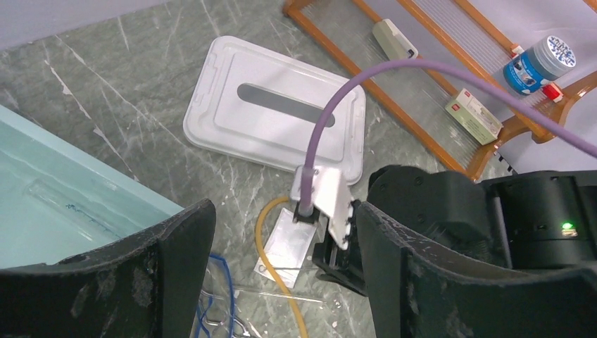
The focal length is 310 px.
the small white packet from gripper fingertips (centimetres): 29.7
the white lid near column 255, row 84 from gripper fingertips (centimetres): 38.9
the tubing near column 305, row 198 from gripper fingertips (centimetres): 11.6
